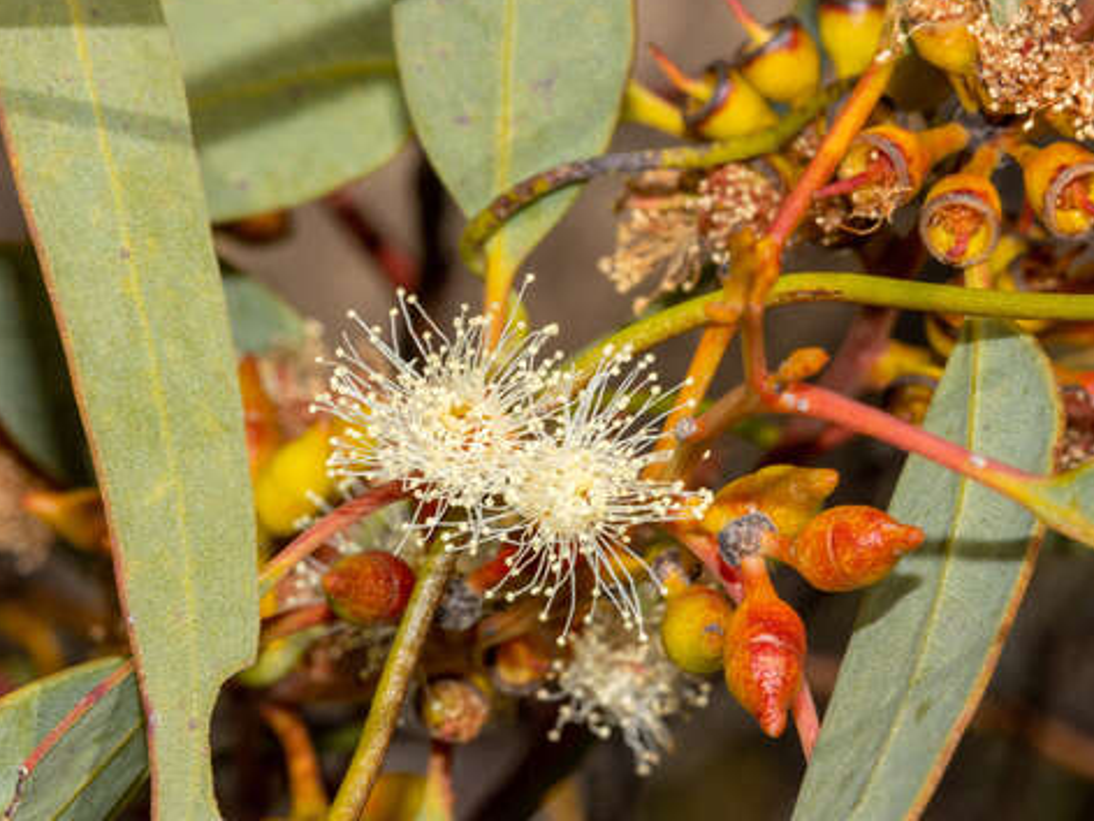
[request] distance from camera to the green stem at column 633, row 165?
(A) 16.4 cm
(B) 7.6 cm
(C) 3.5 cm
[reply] (A)
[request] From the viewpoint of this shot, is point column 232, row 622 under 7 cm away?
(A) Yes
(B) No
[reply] (B)
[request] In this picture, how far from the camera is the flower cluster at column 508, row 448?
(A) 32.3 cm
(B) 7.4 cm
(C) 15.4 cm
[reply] (C)
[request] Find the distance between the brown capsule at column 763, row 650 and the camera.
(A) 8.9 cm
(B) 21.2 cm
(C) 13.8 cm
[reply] (C)
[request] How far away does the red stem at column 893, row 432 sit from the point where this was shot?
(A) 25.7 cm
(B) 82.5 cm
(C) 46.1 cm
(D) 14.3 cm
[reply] (D)
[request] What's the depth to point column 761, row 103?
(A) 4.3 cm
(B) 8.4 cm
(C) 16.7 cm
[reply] (C)
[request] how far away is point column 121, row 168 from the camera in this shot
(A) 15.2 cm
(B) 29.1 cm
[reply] (A)
